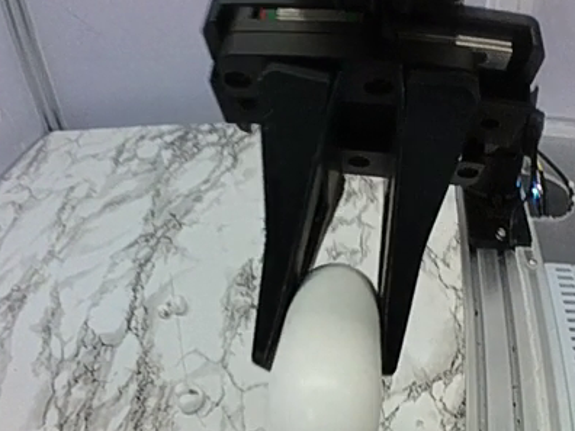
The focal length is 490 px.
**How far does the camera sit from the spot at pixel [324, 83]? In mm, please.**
126 mm.

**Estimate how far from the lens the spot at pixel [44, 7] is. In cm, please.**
75.1 cm.

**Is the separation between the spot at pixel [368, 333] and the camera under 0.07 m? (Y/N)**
N.

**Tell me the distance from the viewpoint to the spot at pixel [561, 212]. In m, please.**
0.507 m.

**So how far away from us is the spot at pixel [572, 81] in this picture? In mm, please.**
629 mm.

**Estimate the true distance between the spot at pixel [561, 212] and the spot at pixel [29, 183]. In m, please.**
0.747 m.

